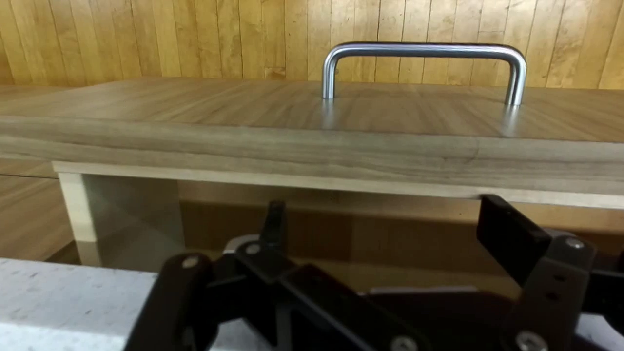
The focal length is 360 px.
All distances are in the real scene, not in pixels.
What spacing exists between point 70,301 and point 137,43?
948mm

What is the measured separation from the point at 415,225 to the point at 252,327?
16.9cm

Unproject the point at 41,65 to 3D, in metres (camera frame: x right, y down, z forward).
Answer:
(-0.750, -0.302, 0.982)

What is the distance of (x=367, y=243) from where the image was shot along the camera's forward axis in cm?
26.7

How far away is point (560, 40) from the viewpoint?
0.792m

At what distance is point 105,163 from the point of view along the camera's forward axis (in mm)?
163

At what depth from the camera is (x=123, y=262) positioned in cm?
22.0

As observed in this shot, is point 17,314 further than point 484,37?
No

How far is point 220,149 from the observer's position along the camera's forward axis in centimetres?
15.2

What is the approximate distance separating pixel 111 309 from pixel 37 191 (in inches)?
9.26

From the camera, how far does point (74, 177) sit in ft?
0.584

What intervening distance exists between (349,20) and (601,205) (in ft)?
2.572

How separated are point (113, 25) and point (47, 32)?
0.643 ft

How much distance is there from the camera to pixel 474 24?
0.800 metres

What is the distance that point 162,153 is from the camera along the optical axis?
0.512 ft

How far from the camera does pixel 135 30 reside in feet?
3.006

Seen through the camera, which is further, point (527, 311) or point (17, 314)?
point (17, 314)

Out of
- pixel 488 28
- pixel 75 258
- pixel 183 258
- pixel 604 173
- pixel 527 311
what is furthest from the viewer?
pixel 488 28

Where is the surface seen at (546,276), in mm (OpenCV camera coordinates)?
(60, 26, 93)

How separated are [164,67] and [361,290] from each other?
2.853 feet

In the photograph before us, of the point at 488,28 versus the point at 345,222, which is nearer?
the point at 345,222

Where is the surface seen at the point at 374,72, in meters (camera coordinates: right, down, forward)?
(0.144, -0.249, 0.864)

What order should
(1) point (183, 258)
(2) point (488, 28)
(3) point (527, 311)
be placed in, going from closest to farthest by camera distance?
(3) point (527, 311), (1) point (183, 258), (2) point (488, 28)
